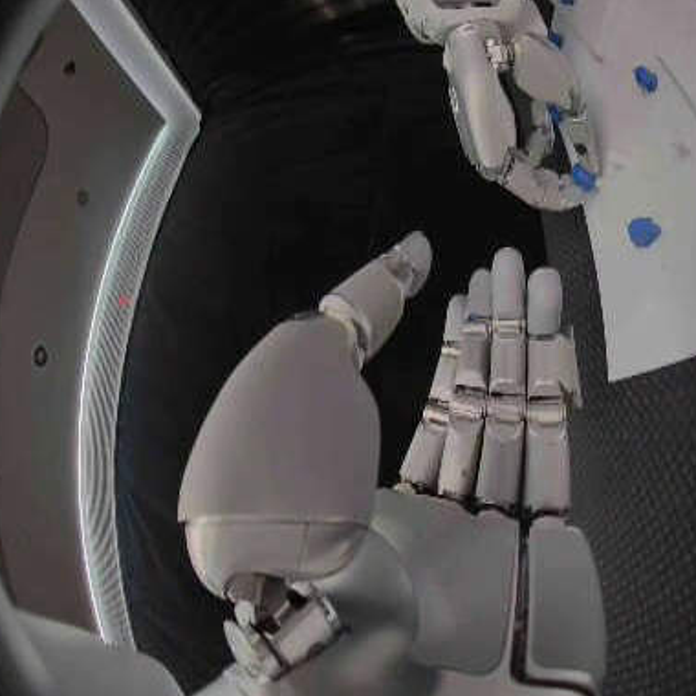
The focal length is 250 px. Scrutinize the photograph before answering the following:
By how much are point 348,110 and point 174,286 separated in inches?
41.28

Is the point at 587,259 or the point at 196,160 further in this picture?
the point at 196,160

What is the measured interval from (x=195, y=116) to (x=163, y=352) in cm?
130.3

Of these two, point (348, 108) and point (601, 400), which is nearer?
point (601, 400)

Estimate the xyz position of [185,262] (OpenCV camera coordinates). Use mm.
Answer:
(-804, -326, 1064)

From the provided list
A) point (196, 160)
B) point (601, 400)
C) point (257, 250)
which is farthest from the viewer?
point (196, 160)

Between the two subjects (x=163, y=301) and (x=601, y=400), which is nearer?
(x=601, y=400)

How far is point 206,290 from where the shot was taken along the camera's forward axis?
38.31 inches

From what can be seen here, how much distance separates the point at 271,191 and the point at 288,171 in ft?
0.327

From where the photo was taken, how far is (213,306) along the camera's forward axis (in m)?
0.940

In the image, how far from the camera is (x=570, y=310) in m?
0.201

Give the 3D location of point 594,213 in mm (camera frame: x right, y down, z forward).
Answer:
(231, -106, 145)

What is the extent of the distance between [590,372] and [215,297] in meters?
1.120

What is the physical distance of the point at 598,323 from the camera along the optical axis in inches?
6.06

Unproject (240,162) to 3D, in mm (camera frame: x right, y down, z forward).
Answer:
(-575, -754, 1092)

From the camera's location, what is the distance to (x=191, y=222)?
3.688ft

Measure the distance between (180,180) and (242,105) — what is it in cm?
54.5

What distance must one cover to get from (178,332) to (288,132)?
0.898 meters

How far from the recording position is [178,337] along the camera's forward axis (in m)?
0.980

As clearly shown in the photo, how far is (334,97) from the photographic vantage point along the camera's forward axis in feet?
3.222

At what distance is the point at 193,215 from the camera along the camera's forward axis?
113.3cm

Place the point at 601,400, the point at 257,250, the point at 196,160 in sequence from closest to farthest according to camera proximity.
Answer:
1. the point at 601,400
2. the point at 257,250
3. the point at 196,160

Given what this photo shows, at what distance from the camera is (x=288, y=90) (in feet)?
3.639
